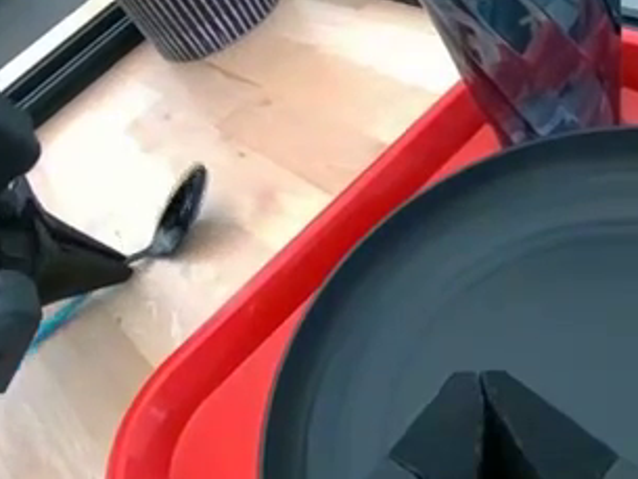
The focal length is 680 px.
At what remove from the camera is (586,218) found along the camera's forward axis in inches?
11.49

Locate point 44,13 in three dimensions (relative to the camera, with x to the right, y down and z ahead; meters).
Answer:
(-1.247, -1.038, 3.370)

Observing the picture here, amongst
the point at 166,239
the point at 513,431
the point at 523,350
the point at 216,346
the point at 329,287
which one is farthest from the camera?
the point at 166,239

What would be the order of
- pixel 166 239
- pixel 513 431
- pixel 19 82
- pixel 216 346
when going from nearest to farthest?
pixel 513 431 < pixel 216 346 < pixel 166 239 < pixel 19 82

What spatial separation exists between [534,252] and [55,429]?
0.913ft

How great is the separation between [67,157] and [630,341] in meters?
0.482

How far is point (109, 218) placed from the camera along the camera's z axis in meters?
0.500

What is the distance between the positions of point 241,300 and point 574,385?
0.174 metres

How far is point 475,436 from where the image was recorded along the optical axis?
0.252 feet

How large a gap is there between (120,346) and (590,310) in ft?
0.884

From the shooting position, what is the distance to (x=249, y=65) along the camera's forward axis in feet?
1.803

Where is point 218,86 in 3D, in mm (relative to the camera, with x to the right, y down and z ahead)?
(-76, -118, 550)

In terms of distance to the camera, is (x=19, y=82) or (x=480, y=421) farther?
(x=19, y=82)

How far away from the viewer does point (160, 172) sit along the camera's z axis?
1.668ft

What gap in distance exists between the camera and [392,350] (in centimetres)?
29.9

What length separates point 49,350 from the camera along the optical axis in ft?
1.434

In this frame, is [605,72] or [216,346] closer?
[605,72]

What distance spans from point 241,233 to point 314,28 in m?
0.205

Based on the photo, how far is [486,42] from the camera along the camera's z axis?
27.9cm

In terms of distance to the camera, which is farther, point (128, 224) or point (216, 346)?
point (128, 224)

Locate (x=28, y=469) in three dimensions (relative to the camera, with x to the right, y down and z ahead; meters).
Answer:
(-0.155, 0.125, 0.379)

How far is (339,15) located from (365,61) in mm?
74

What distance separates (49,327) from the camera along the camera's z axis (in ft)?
1.486
